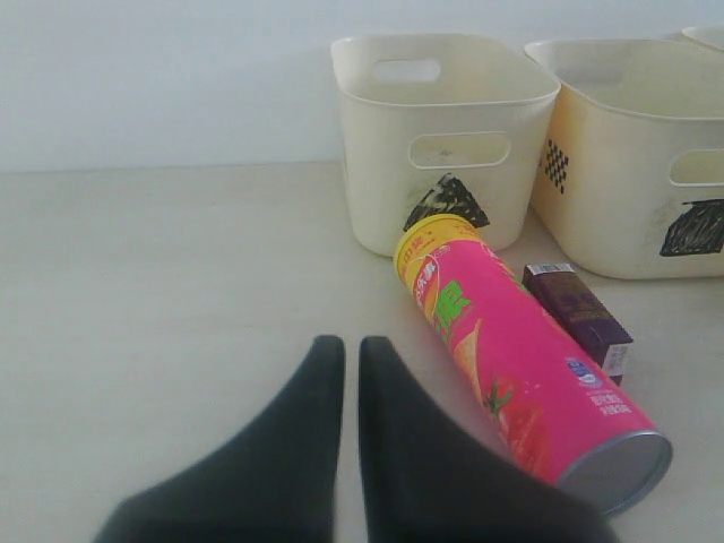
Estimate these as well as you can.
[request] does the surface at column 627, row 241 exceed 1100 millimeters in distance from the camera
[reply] no
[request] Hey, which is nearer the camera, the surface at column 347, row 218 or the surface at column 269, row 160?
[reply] surface at column 347, row 218
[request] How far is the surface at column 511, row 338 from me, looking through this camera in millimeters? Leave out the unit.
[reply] 322
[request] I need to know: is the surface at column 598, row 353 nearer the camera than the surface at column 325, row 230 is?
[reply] yes
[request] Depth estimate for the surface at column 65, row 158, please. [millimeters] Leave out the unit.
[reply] 642
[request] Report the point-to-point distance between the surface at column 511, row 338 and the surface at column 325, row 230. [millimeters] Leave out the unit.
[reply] 258
